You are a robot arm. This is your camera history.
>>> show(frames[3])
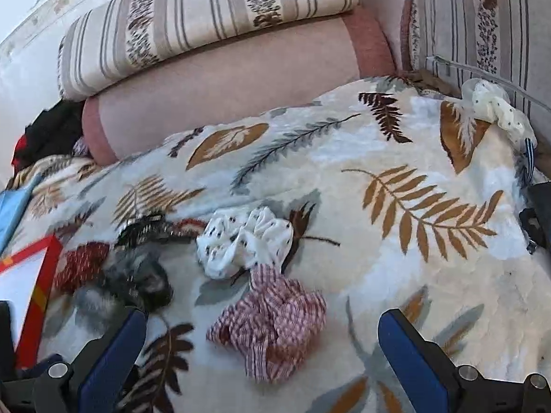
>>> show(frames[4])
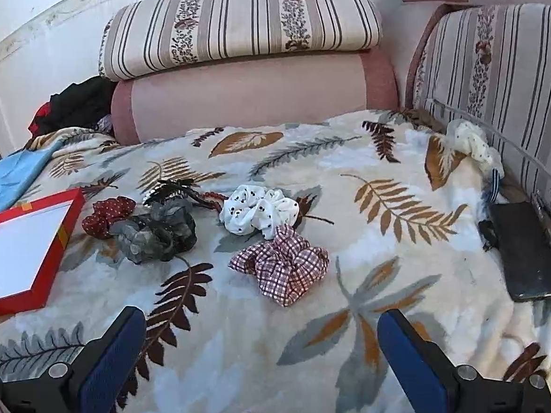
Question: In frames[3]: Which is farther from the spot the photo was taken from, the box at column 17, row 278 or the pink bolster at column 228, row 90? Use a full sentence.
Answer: As for the box at column 17, row 278 and the pink bolster at column 228, row 90, the farther away is the pink bolster.

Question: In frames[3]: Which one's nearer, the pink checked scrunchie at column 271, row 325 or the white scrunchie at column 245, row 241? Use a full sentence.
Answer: Between the white scrunchie at column 245, row 241 and the pink checked scrunchie at column 271, row 325, the nearer to the camera turns out to be the pink checked scrunchie.

